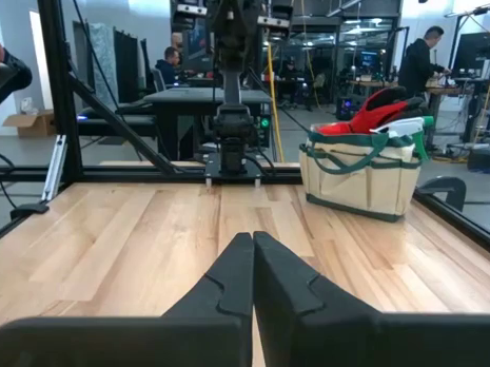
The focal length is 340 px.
(1) If this photo were printed and then turned round through a half circle, which side would the bag @ (361, 168) be on, right or left?
Solution: left
(2) Which side edge, left or right, could the bag @ (361, 168) reach only after the longer sideways trip?
Solution: left
